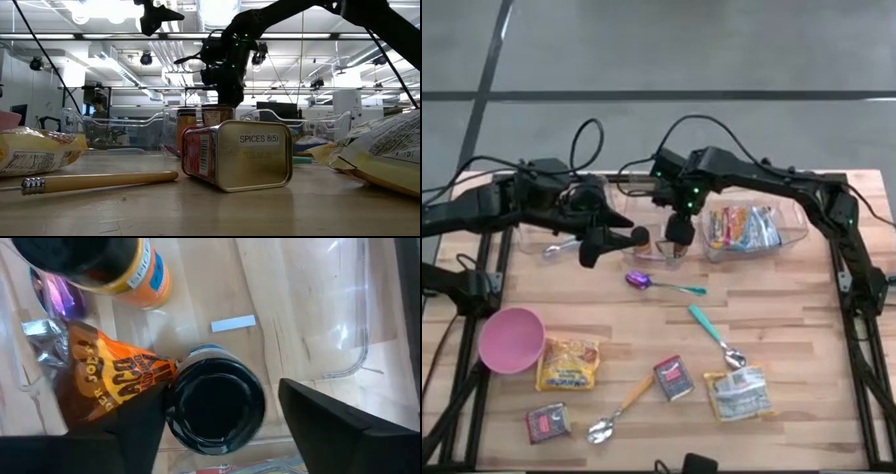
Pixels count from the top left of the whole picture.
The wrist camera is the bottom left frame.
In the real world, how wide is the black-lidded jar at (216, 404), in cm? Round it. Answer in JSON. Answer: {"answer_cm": 4}
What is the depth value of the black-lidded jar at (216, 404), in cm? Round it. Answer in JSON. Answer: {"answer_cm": 9}
